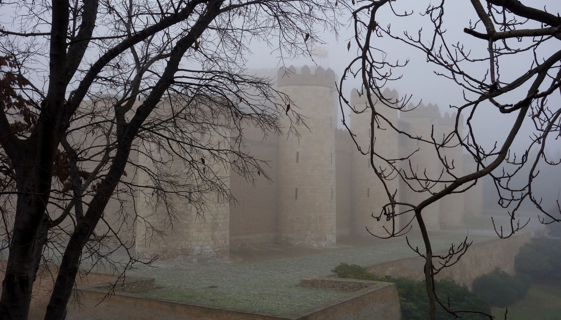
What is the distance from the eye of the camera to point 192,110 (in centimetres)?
1334

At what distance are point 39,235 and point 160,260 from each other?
1219cm

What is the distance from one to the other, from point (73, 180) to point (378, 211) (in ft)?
76.9

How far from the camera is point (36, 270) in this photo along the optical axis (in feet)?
16.0

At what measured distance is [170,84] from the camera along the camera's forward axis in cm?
521

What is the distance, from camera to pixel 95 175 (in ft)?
20.9

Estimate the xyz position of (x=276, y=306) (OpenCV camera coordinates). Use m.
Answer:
(-0.10, 3.32, 9.75)

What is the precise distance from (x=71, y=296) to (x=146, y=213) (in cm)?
701

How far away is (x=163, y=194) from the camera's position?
6125mm

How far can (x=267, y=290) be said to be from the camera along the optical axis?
38.3 feet

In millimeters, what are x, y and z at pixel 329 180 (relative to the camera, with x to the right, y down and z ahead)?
(2604, 1113, 22969)

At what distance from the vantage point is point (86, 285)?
10555mm

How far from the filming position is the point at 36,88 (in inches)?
212

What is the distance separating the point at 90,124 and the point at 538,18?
17.4 feet

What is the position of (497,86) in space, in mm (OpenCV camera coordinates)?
(949, -323, 1887)

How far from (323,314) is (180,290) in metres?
4.32

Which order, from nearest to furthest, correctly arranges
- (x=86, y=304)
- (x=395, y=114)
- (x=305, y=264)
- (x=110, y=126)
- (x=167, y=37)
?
1. (x=167, y=37)
2. (x=110, y=126)
3. (x=86, y=304)
4. (x=305, y=264)
5. (x=395, y=114)

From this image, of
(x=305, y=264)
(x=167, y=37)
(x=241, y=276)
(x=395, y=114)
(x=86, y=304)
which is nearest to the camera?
(x=167, y=37)

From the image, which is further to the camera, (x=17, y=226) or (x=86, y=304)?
(x=86, y=304)

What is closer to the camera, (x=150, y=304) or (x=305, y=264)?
(x=150, y=304)

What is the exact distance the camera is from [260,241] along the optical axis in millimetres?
22000

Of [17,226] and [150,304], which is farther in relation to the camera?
[150,304]

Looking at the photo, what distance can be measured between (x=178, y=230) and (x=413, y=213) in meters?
20.2
